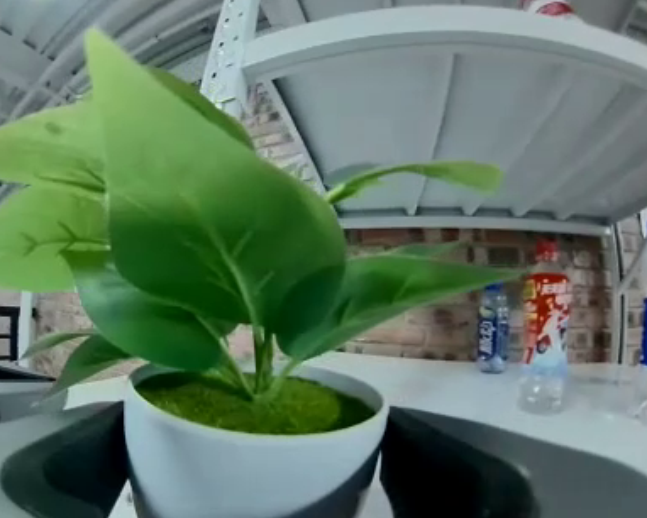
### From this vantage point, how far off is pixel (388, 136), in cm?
42.0 cm.

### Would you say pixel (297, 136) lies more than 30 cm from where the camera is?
Yes.

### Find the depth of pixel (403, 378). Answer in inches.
20.3 in.

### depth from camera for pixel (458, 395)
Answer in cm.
39.8 cm.

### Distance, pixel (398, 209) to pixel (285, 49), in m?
0.593 m.

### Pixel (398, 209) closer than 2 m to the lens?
Yes.

